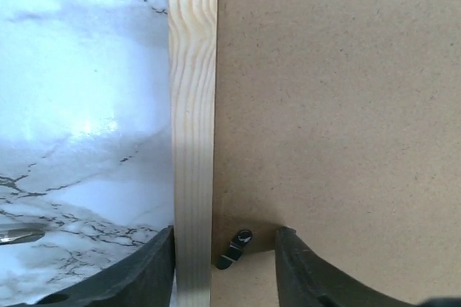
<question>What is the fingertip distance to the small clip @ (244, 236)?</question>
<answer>0.7 centimeters.</answer>
